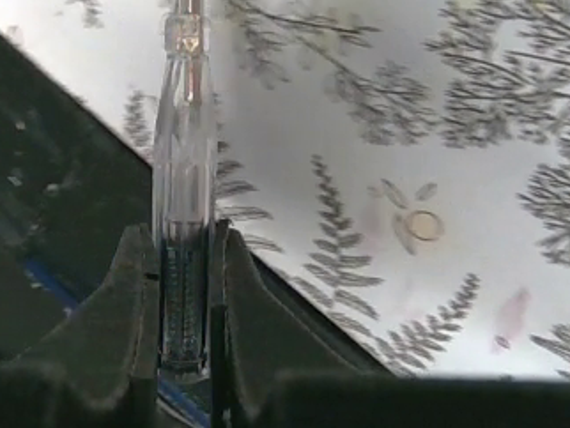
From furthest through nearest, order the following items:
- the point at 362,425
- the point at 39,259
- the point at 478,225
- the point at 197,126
1. the point at 39,259
2. the point at 478,225
3. the point at 197,126
4. the point at 362,425

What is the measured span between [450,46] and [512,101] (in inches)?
0.62

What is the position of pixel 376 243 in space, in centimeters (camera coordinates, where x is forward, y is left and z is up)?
(16.5, -2.0, -0.6)

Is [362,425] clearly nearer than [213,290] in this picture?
Yes

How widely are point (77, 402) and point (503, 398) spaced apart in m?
0.024

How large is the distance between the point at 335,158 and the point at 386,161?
1.1 cm

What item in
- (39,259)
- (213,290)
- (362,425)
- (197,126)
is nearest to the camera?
(362,425)

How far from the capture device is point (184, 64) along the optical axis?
127mm

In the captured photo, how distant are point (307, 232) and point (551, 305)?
0.055 meters

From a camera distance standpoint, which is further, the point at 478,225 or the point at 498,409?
the point at 478,225

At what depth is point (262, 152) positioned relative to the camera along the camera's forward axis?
163 mm

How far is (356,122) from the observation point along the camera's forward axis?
0.151 metres

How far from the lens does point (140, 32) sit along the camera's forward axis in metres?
0.157

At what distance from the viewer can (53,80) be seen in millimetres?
175

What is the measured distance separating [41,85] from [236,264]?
0.091 m

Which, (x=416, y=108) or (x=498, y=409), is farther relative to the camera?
(x=416, y=108)

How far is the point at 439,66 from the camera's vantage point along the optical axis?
139mm

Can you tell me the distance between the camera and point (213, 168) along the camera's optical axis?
0.134m

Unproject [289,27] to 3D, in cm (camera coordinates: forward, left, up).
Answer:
(14.5, -0.1, 3.9)

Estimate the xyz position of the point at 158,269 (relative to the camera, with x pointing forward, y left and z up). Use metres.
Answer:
(0.117, 0.022, -0.009)

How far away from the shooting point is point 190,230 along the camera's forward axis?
133 millimetres

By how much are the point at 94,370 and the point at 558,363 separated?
12.2cm

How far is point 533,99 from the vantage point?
137 mm
